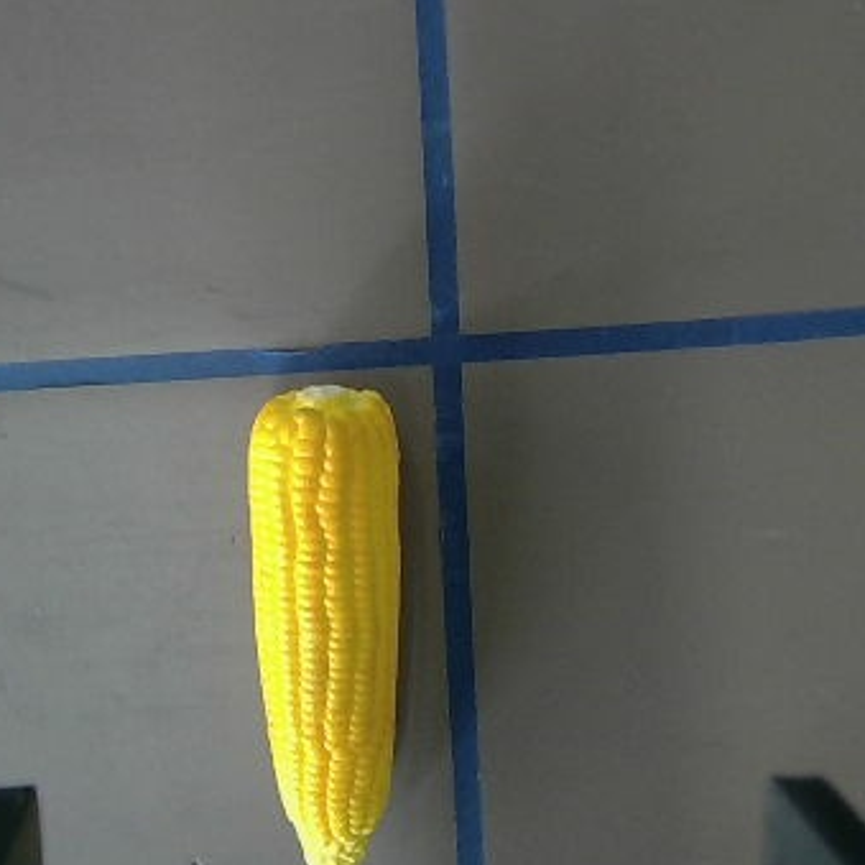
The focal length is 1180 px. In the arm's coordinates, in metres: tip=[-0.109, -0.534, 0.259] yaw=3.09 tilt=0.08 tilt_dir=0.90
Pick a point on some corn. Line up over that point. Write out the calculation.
Corn: pixel (325, 478)
Where the gripper would land: (371, 452)
Offset right in the image ≈ -0.015 m
Offset up in the image ≈ -0.007 m
Image right, in the arm's axes = (cos(yaw), sin(yaw)) = (cos(3.09), sin(3.09)) = (-0.999, 0.052)
Image up, in the arm's axes = (-sin(yaw), cos(yaw)) = (-0.052, -0.999)
Move = offset right · image right + offset up · image up = -0.015 · (-0.999, 0.052) + (-0.007) · (-0.052, -0.999) = (0.015, 0.006) m
New position = tip + move = (-0.109, -0.534) + (0.015, 0.006) = (-0.094, -0.528) m
Length of the move = √(0.015² + 0.006²) = 0.016 m
Already lined up (within 0.02 m)? 0.016 < 0.02, so yes
